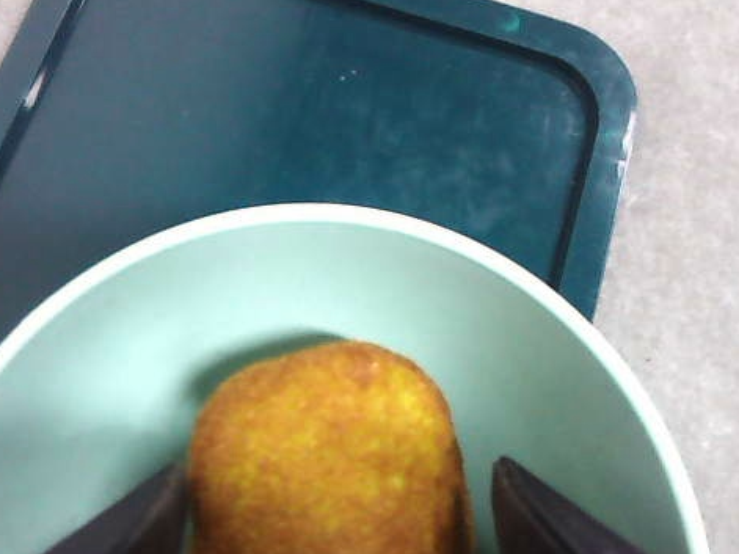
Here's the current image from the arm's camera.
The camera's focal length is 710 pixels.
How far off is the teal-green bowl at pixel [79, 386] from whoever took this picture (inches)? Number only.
4.9

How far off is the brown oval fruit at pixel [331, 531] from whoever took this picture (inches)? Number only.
4.5

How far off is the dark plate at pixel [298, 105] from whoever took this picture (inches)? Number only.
7.7

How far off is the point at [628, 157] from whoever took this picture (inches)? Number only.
7.6

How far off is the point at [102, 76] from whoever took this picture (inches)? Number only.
7.7

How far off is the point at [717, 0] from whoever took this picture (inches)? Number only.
8.7

